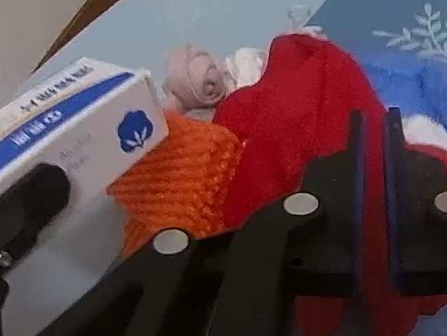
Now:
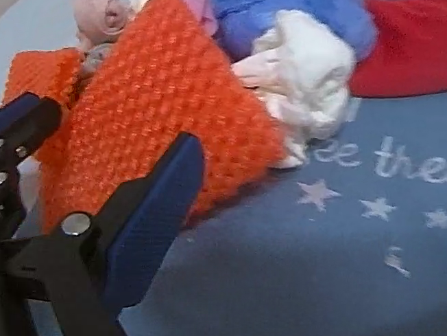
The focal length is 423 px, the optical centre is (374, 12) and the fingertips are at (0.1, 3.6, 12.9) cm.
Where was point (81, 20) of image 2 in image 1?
[175, 84]
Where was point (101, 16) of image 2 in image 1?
[198, 85]
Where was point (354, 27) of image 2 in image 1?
out of view
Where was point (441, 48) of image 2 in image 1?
out of view
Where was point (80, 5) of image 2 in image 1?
[176, 69]
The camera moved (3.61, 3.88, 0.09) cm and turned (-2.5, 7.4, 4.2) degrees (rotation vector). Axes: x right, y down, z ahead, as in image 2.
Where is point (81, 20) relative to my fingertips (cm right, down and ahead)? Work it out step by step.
Same point in image 1: (175, 84)
Lens distortion: too large to triangulate
Depth by eye ~ 21.1 cm
Right of the camera ~ -17.7 cm
Down from the camera ~ 0.5 cm
From the fingertips = (right, down, depth) - fingertips = (-17.7, 0.5, 21.1) - (0.1, 3.6, 12.9) = (-17.8, -3.1, 8.2) cm
Would the fingertips close on that exact spot? no
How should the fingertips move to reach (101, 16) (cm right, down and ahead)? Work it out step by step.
Same point in image 1: (198, 85)
Lens distortion: too large to triangulate
Depth by eye ~ 21.3 cm
Right of the camera ~ -16.2 cm
Down from the camera ~ 0.2 cm
From the fingertips = (right, down, depth) - fingertips = (-16.2, 0.2, 21.3) - (0.1, 3.6, 12.9) = (-16.3, -3.4, 8.4) cm
Would the fingertips close on that exact spot? no
